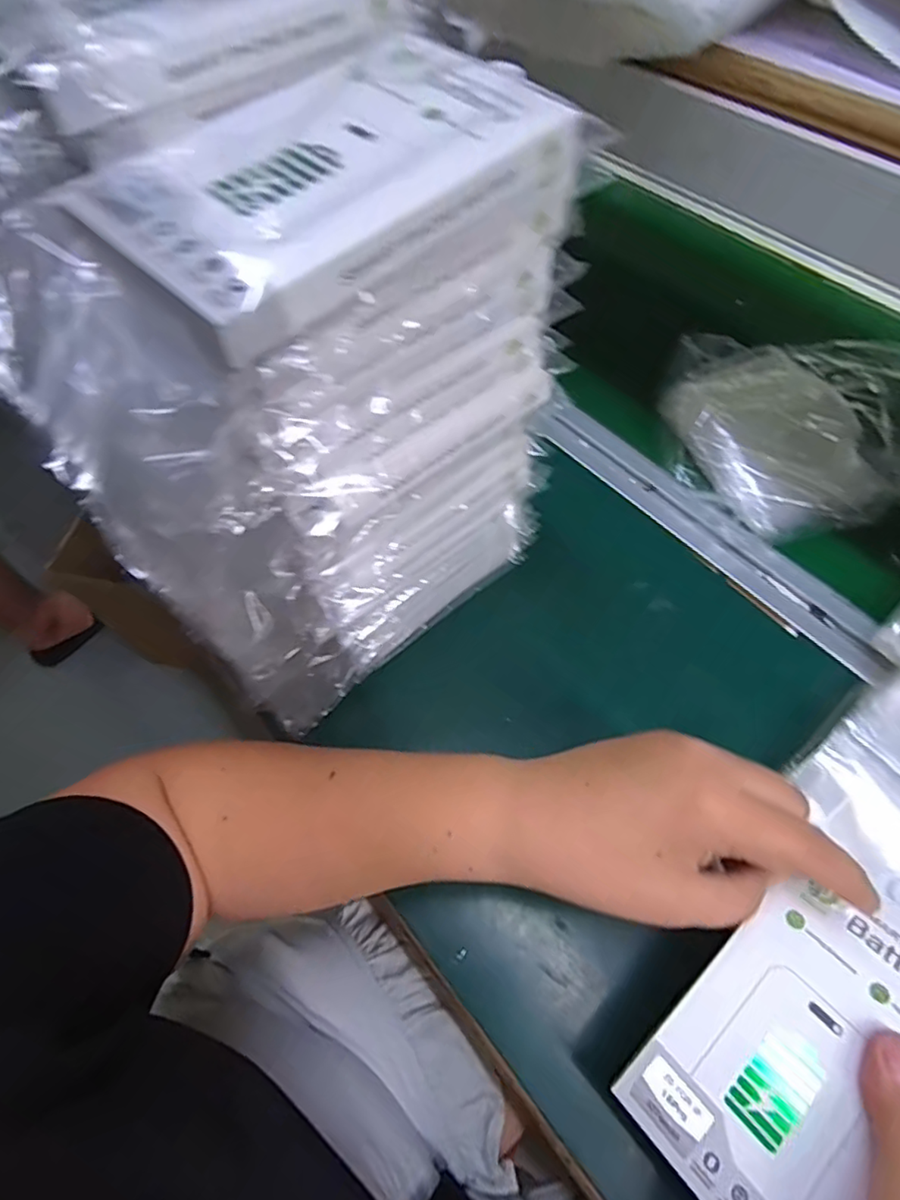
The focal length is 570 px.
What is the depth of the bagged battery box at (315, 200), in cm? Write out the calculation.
Edges: (150, 276), (555, 98)
Actual size ~ 13.0 cm
Size in the image = sqrt((555 - 150)**2 + (276 - 98)**2) = 442 px
Depth = focal length * actual size / size in the image = 570 * 13.0 / 442 = 16.8 cm
